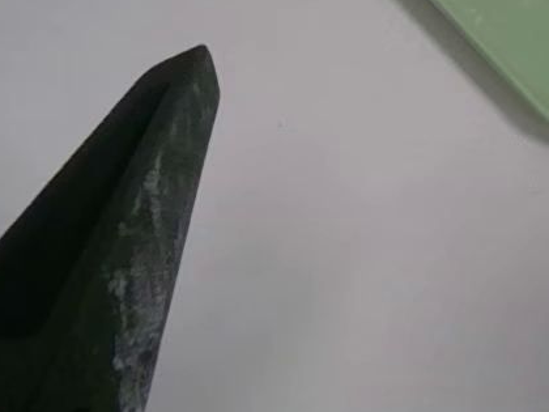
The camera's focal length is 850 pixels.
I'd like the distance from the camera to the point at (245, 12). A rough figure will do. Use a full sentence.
The estimated depth of the point at (245, 12) from the camera is 302 millimeters.
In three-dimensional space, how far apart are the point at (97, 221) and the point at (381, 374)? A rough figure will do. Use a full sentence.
The distance separating the point at (97, 221) and the point at (381, 374) is roughly 211 millimeters.
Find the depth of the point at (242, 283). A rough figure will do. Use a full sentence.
The z-distance from the camera to the point at (242, 283) is 299 millimeters.
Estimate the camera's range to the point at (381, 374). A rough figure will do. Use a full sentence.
The point at (381, 374) appears at a camera distance of 291 millimeters.
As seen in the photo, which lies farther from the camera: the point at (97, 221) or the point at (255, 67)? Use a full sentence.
For the point at (97, 221) versus the point at (255, 67), the deeper object is the point at (255, 67).
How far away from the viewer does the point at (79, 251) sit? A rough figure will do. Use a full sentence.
The distance between the lens and the point at (79, 251) is 91 millimeters.
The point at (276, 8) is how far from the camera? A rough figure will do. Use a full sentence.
From where the picture was taken, the point at (276, 8) is about 300 millimeters away.
